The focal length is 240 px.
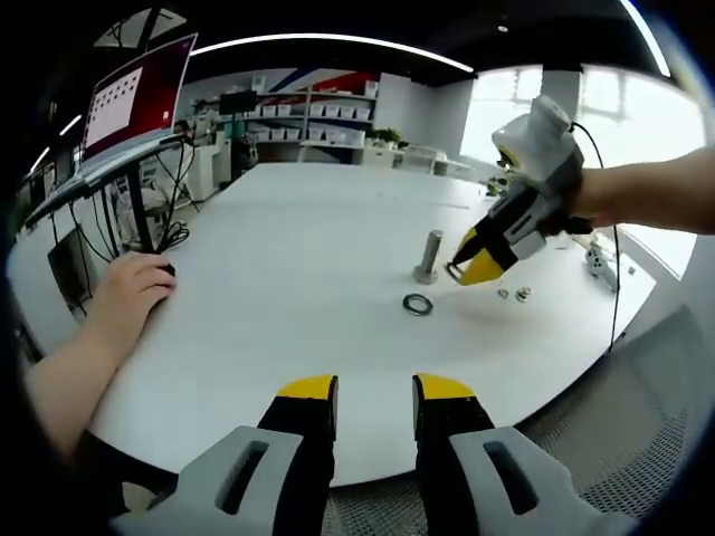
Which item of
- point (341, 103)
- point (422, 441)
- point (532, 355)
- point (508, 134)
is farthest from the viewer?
point (341, 103)

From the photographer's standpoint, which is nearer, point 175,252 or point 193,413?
point 193,413

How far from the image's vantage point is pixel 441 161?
2813mm

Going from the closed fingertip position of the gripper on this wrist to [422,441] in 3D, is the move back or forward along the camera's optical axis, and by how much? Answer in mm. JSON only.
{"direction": "back", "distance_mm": 59}

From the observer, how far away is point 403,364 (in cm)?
19.2

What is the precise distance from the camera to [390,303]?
261 millimetres

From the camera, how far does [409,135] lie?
173.87 inches

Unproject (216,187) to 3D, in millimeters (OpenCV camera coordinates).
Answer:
(-2445, -1342, 2971)

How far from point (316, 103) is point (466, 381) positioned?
5.182 meters

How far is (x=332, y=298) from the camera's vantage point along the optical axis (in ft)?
0.832

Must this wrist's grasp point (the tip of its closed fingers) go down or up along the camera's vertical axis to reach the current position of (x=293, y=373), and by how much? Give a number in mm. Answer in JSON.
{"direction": "down", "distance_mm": 30}

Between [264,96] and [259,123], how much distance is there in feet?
2.141

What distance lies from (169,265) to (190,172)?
3264mm

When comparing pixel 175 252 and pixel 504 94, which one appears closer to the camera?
pixel 175 252

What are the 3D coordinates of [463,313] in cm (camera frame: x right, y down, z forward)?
(10.7, 4.8, 26.0)

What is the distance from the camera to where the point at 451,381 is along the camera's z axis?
96 mm

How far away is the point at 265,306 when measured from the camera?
22.7 centimetres

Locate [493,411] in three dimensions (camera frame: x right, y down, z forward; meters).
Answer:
(0.102, 0.117, 0.154)

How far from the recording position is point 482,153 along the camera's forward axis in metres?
3.176

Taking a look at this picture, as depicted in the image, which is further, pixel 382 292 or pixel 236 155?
pixel 236 155

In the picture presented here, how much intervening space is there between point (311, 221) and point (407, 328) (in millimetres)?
287

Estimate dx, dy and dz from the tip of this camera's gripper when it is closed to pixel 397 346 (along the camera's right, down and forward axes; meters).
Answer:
(0.026, 0.018, 0.085)

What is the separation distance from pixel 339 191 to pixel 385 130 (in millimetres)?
2895

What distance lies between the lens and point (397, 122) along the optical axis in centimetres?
424.4

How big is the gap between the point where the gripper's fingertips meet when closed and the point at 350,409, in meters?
0.058

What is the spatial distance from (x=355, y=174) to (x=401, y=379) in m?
0.844

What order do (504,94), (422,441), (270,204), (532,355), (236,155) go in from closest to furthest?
(422,441) → (532,355) → (270,204) → (504,94) → (236,155)
